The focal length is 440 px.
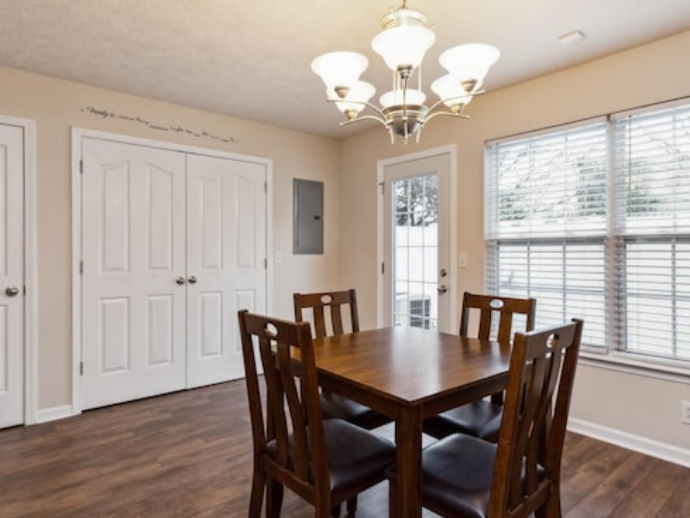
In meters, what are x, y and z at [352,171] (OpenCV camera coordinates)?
(0.08, -0.92, 4.64)

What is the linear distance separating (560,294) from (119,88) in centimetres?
354

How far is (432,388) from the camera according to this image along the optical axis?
1491 mm

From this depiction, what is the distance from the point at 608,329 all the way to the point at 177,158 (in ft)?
11.4

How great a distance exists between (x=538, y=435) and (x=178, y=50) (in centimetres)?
279

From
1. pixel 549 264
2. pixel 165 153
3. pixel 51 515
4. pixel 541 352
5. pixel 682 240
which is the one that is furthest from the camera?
pixel 165 153

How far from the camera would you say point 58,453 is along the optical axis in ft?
8.81

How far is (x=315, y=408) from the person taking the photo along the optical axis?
1.43m

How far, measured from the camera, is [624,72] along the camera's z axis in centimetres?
263

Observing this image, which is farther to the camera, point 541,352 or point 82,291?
point 82,291

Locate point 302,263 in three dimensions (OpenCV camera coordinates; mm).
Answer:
(-428, 41, 4570)

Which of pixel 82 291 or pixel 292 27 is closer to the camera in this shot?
pixel 292 27

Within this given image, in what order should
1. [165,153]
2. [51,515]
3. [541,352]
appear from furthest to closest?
1. [165,153]
2. [51,515]
3. [541,352]

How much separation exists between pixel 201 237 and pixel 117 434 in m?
1.63

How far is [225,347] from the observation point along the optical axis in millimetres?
4057

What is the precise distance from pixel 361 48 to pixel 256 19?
65cm

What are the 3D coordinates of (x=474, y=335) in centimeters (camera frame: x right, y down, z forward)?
(102, 59, 344)

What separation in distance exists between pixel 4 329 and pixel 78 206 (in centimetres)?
94

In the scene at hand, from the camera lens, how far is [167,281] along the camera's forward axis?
370cm

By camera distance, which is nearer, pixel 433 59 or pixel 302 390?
pixel 302 390

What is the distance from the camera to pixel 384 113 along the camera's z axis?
1.86 meters

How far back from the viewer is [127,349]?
3.55 metres

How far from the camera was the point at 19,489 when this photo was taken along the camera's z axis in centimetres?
230
